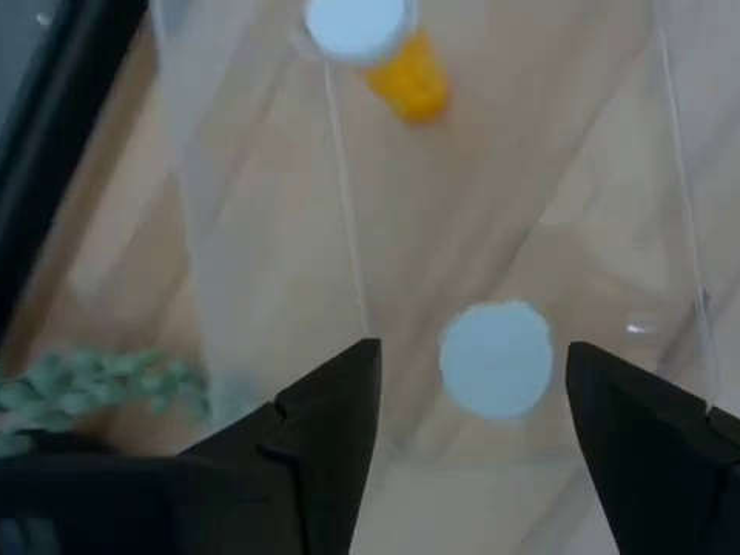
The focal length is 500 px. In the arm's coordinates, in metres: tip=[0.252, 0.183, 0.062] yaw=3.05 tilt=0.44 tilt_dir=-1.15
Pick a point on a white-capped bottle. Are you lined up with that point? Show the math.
White-capped bottle: at (497, 358)
Going straight down, the gripper lands at: (486, 367)
Offset right in the image: about 0.002 m
Offset up in the image: about 0.002 m
Image right, in the arm's axes = (cos(yaw), sin(yaw)) = (cos(3.05), sin(3.05)) = (-0.996, 0.091)
Image up, in the arm's axes = (-sin(yaw), cos(yaw)) = (-0.091, -0.996)
Move = offset right * image right + offset up * image up = 0.002 * (-0.996, 0.091) + 0.002 * (-0.091, -0.996) = (-0.002, -0.002) m
Goal = tip + move = (0.252, 0.183) + (-0.002, -0.002) = (0.250, 0.181) m
Distance to move = sqrt((-0.002)^2 + (-0.002)^2) = 0.003 m
Lined up (within 0.02 m)? 0.003 < 0.02, so yes
